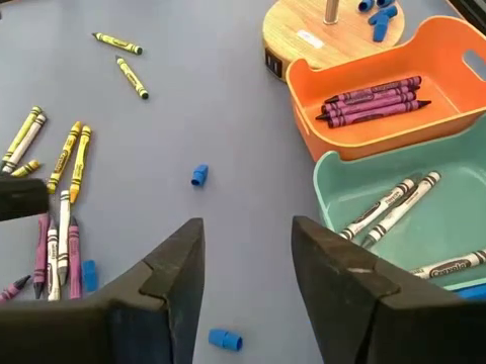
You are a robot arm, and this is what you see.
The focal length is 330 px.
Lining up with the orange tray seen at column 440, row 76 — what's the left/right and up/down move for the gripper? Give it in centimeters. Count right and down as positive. [19.4, -4.0]
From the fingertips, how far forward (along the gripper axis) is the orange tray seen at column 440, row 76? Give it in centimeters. 21.7
